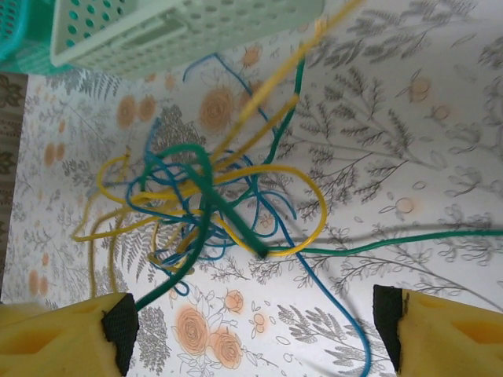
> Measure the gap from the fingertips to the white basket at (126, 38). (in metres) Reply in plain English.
Straight-line range from the fingertips to the white basket at (126, 38): 0.225 metres.
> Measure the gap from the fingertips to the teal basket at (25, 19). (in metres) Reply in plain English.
Straight-line range from the fingertips to the teal basket at (25, 19): 0.345 metres.
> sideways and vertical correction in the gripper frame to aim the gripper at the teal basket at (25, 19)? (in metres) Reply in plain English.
The sideways and vertical offset from the gripper's axis to the teal basket at (25, 19) is 0.212 metres to the left and 0.095 metres up.
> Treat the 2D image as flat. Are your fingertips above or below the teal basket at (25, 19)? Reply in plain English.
In the 2D image, the fingertips are below the teal basket at (25, 19).
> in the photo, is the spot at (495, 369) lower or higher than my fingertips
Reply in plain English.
In the photo, the spot at (495, 369) appears lower than the fingertips.
